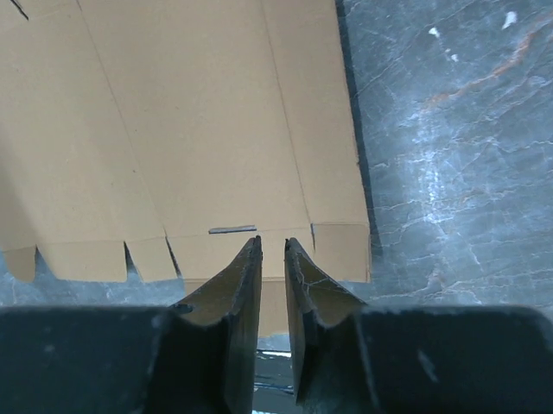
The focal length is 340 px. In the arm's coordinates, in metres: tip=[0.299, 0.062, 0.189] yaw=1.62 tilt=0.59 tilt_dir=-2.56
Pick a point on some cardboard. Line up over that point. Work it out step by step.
Cardboard: at (164, 121)
Where the gripper would land: (336, 155)
Gap right in the picture ≈ -0.178 m
Gap up in the picture ≈ 0.024 m
Picture right, in the arm's axes = (cos(yaw), sin(yaw)) = (cos(1.62), sin(1.62)) = (-0.049, 0.999)
Picture up, in the arm's axes = (-sin(yaw), cos(yaw)) = (-0.999, -0.049)
Move = gap right × picture right + gap up × picture up = -0.178 × (-0.049, 0.999) + 0.024 × (-0.999, -0.049) = (-0.015, -0.179) m
Goal = tip + move = (0.299, 0.062) + (-0.015, -0.179) = (0.284, -0.117) m
Distance to move = √((-0.015)² + (-0.179)²) = 0.180 m
Lined up to begin with (within 0.02 m)? 0.180 ≥ 0.02, so no
